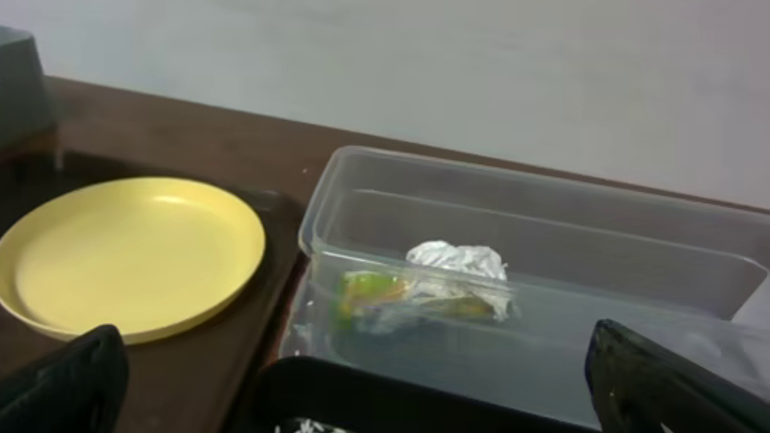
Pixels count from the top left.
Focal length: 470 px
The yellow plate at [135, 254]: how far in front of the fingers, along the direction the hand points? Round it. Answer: Looks like 24 centimeters.
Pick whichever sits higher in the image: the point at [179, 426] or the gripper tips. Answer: In the image, the gripper tips appear higher than the point at [179, 426].
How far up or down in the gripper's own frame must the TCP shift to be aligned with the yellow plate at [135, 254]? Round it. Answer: It's 12 centimeters down.
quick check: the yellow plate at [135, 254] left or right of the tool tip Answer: Confirmed: left.
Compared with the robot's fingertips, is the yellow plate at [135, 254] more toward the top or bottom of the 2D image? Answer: The yellow plate at [135, 254] is closer to the top edge than the robot's fingertips.
